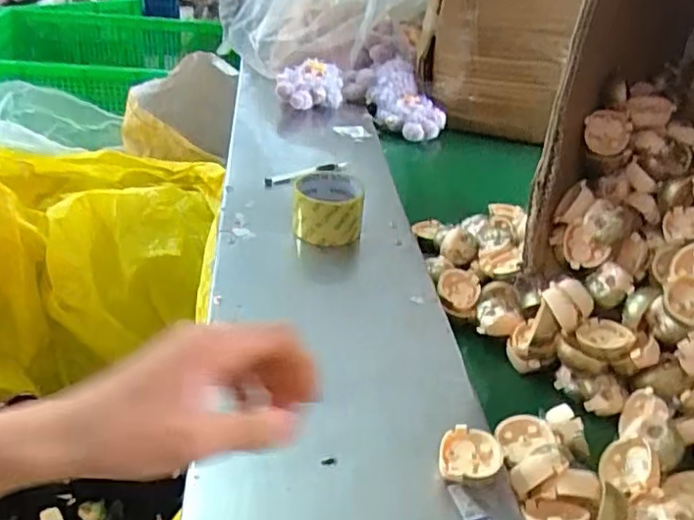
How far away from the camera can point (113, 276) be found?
0.888m

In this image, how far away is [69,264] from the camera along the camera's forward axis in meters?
0.889

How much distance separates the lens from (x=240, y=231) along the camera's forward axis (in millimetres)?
741

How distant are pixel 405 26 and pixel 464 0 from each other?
156 millimetres

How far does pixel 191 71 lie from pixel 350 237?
2.377ft

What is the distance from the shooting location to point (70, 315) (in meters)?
0.901

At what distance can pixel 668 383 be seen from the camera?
54.3 cm

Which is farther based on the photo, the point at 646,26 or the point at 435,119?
the point at 435,119

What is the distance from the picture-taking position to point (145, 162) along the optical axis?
113.0 cm

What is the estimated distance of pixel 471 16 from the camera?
0.998m

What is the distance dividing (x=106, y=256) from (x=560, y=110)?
0.637 m

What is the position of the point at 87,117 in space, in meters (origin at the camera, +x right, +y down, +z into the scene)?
(-0.511, -0.283, 1.264)

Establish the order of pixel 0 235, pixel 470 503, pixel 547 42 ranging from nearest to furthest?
pixel 470 503 → pixel 0 235 → pixel 547 42

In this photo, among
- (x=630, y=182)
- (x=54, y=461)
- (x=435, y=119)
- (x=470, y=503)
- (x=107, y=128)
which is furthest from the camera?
(x=107, y=128)

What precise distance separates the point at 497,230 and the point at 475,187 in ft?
1.573

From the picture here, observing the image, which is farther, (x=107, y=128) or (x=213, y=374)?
(x=107, y=128)

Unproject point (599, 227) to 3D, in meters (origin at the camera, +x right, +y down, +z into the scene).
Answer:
(0.251, -0.033, 0.599)

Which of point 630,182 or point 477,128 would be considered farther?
point 477,128

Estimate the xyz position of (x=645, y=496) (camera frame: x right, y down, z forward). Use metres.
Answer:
(0.224, 0.178, 0.451)

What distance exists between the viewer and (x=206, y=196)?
1.023 m

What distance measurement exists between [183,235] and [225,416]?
0.647m

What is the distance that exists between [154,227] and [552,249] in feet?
1.867

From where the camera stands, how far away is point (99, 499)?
0.771m
